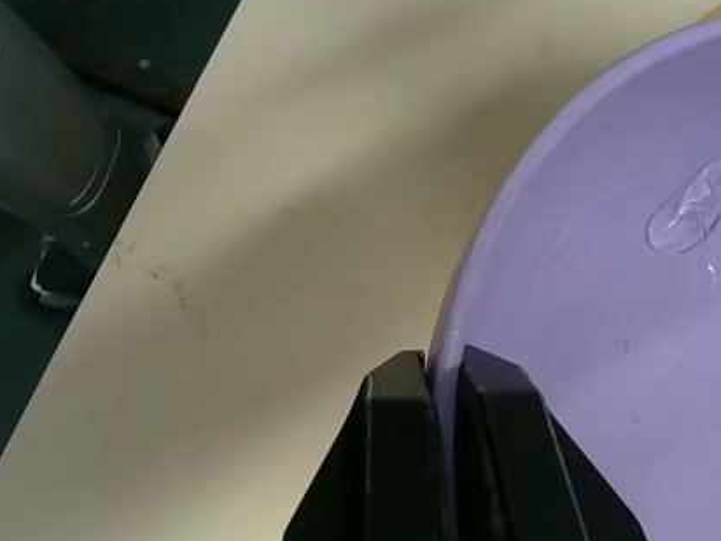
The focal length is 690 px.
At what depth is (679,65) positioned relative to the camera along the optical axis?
0.09 metres

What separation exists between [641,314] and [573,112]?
5.6 centimetres

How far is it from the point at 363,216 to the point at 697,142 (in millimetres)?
169

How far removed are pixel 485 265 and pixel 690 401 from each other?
0.07 m

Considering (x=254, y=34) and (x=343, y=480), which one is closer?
(x=343, y=480)

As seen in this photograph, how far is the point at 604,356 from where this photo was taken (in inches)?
5.03

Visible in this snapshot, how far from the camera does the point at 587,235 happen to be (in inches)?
4.77

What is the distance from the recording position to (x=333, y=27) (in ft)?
0.98

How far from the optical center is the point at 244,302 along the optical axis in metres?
0.26

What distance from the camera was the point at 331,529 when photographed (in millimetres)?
65

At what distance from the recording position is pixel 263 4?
0.973 ft

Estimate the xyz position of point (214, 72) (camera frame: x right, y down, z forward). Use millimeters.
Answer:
(-57, -78, 282)

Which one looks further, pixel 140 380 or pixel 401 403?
pixel 140 380

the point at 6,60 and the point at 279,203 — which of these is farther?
the point at 6,60

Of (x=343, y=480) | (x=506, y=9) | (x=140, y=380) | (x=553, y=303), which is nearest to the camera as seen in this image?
(x=343, y=480)

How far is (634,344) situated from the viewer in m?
0.13

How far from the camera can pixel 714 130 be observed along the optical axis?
0.374ft

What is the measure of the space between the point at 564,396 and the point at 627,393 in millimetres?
15

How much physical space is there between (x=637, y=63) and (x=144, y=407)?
19.8 cm

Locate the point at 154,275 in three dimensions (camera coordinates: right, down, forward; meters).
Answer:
(-0.073, 0.002, 0.252)

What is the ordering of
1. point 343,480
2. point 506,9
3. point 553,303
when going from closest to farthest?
point 343,480 → point 553,303 → point 506,9

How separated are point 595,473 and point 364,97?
241 mm

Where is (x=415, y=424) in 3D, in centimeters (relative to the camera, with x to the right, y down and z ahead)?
(0.6, 1.7, 7.3)
